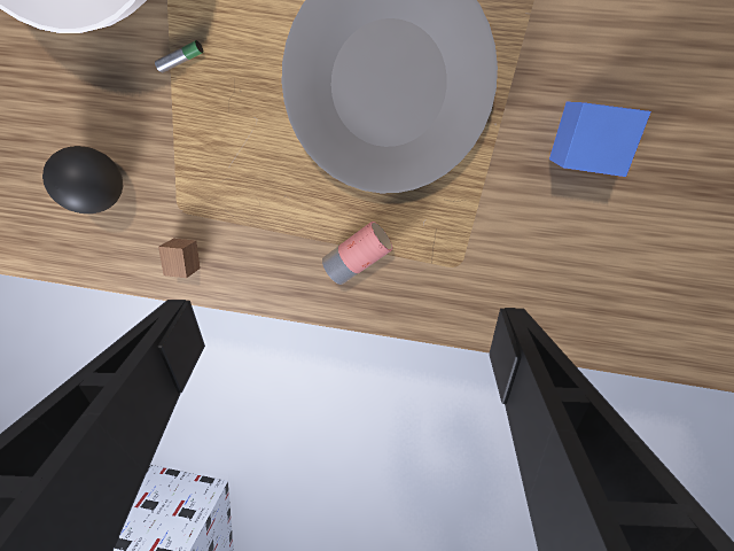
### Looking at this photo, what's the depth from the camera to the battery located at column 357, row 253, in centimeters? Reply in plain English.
In camera coordinates, the battery located at column 357, row 253 has a depth of 37.6 centimetres.

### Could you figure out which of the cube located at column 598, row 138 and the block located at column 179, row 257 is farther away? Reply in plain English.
Of the cube located at column 598, row 138 and the block located at column 179, row 257, the one with the larger depth is the block.

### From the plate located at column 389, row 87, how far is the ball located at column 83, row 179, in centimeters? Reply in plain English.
Going straight from the plate located at column 389, row 87 to the ball located at column 83, row 179 covers 28.2 centimetres.

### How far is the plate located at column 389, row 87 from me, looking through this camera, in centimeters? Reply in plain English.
The camera is separated from the plate located at column 389, row 87 by 34.3 centimetres.

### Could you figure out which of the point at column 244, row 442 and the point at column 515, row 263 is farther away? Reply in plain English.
Comparing how far the point at column 244, row 442 and the point at column 515, row 263 are from the camera, the farther is the point at column 244, row 442.

